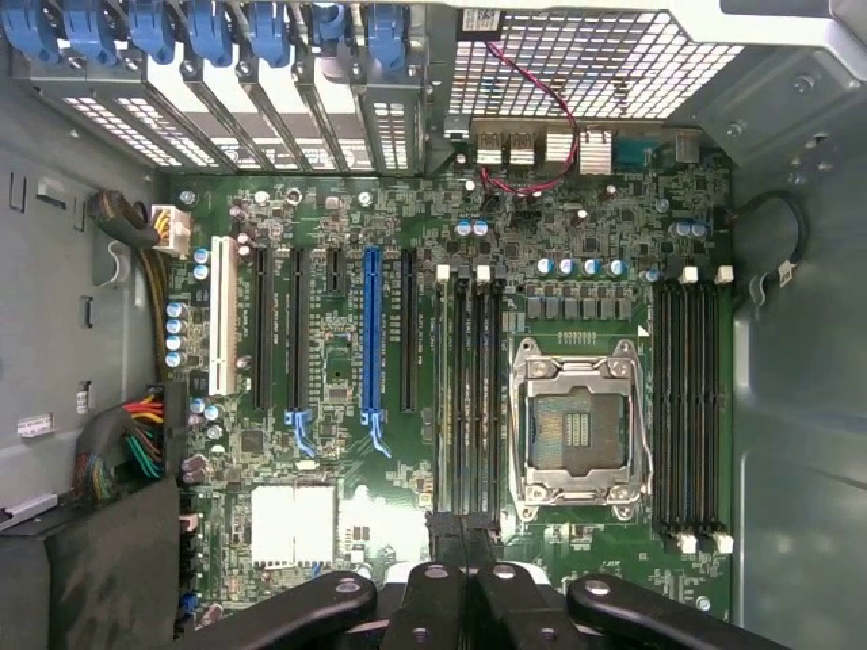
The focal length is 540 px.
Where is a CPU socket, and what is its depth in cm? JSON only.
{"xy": [579, 452], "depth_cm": 30.0}
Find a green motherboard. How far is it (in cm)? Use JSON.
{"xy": [339, 493], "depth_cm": 29.9}
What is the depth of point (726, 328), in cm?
30.6
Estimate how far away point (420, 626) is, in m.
0.080
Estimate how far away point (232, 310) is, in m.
0.295
